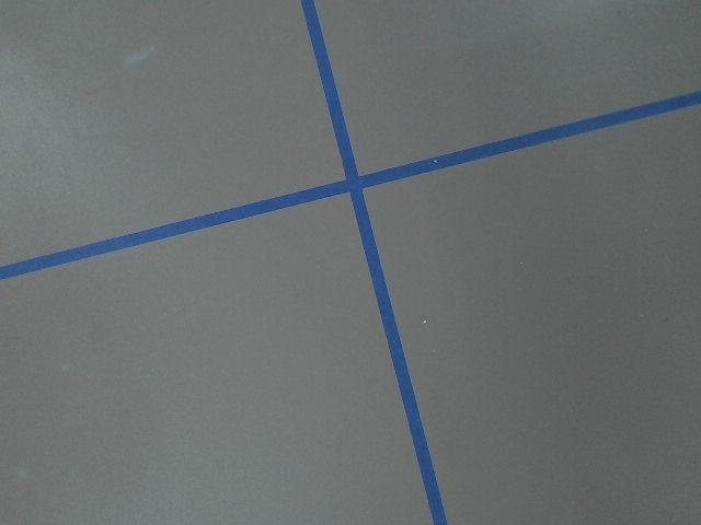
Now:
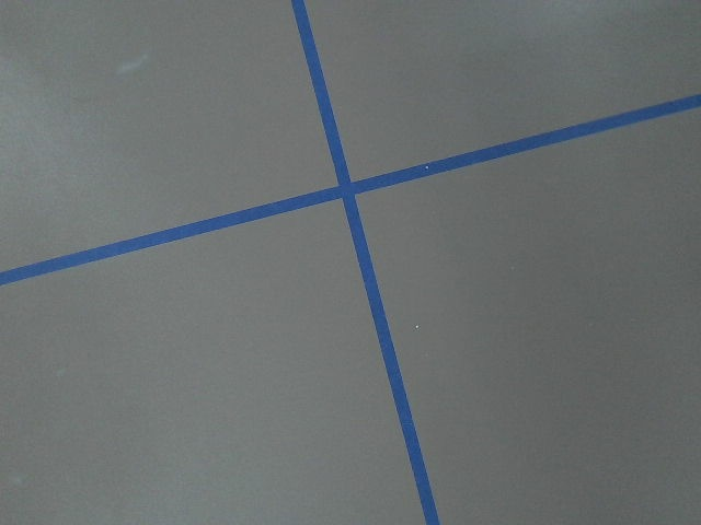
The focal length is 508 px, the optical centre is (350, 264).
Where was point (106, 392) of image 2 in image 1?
[112, 386]
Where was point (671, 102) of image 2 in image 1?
[681, 97]
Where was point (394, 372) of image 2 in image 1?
[402, 367]
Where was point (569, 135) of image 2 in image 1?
[578, 129]
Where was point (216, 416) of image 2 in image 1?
[222, 410]
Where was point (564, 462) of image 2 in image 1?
[572, 458]
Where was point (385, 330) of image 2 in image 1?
[392, 325]
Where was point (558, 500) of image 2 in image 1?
[565, 496]
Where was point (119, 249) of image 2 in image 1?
[126, 243]
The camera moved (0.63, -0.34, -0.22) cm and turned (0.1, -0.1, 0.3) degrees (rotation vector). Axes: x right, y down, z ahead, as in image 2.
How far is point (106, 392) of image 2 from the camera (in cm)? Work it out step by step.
Match in image 1: (112, 386)
Lens distortion: small
With the camera's turn undone = (112, 386) rotated by (-0.1, 0.1, -0.3) degrees = (114, 388)
Disparity in x = 114 - 106 = 8 px, too small to triangulate
Depth by eye ≈ 40.0 cm
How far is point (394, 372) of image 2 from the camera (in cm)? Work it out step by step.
Match in image 1: (402, 367)
Lens distortion: small
With the camera's turn undone = (402, 367) rotated by (-0.1, 0.1, -0.3) degrees = (403, 368)
Disparity in x = 403 - 394 = 9 px, too small to triangulate
Depth by eye ≈ 39.9 cm
